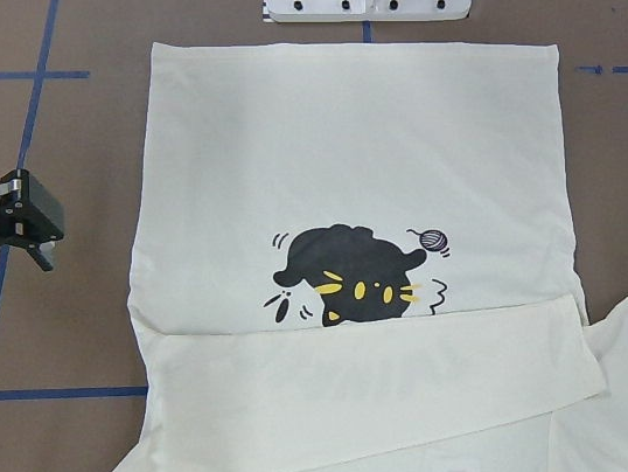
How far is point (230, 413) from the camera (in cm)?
80.8
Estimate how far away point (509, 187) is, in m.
0.934
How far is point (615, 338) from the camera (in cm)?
86.0
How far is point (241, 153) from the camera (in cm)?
94.2
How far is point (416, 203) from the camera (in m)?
0.921
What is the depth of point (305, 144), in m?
0.952
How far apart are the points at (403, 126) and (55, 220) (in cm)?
45.9
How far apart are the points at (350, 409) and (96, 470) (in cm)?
25.2
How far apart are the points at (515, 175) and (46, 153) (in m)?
0.542
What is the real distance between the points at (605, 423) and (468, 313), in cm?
18.1
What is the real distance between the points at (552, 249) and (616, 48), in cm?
30.7
